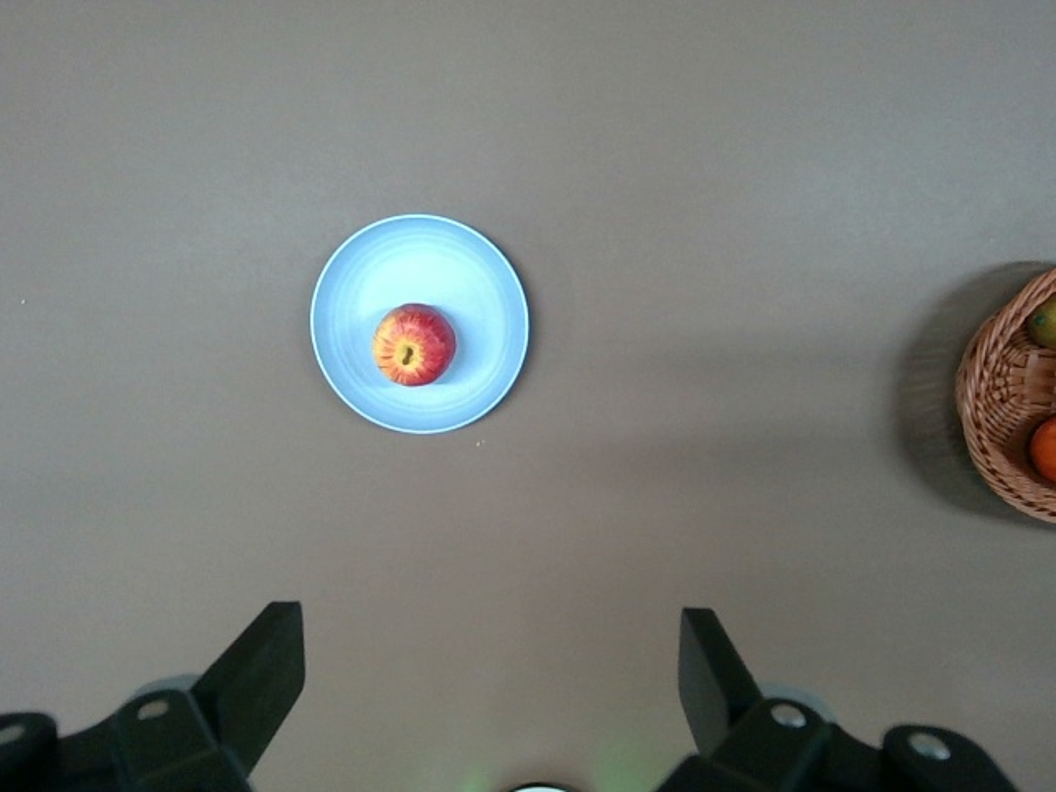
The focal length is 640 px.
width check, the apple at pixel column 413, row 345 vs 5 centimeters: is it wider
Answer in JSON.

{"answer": true}

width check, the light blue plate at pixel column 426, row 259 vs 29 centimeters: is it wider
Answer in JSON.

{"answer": false}

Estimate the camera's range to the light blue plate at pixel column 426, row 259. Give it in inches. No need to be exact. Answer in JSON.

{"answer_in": 23}

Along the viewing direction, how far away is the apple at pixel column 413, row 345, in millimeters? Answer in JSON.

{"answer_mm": 547}

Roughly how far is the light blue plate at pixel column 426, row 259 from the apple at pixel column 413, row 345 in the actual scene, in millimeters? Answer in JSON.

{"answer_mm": 93}

